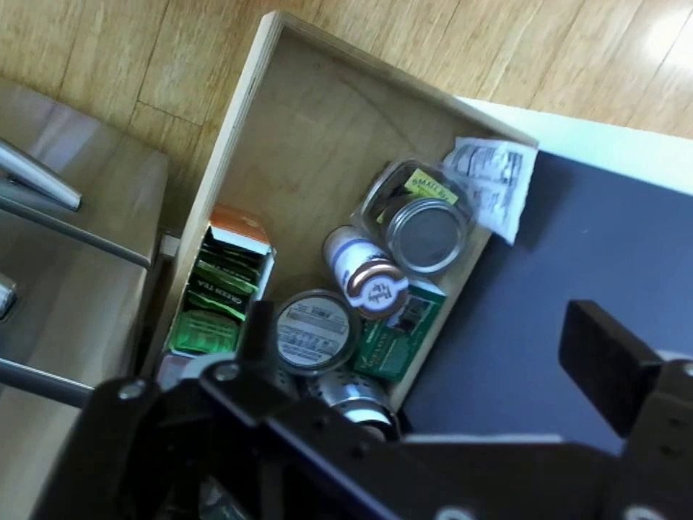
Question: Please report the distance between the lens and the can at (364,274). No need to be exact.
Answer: It's about 22 in away.

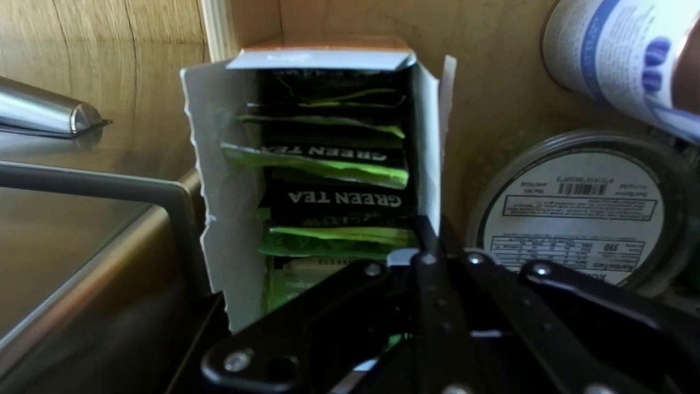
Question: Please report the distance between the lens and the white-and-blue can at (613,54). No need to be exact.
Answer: It's about 7 in away.

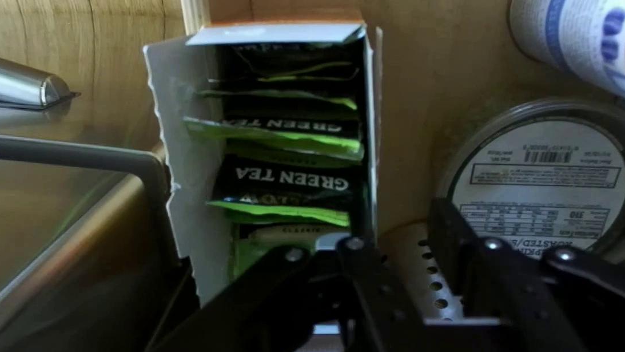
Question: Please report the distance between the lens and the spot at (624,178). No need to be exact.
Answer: It's about 9 in away.

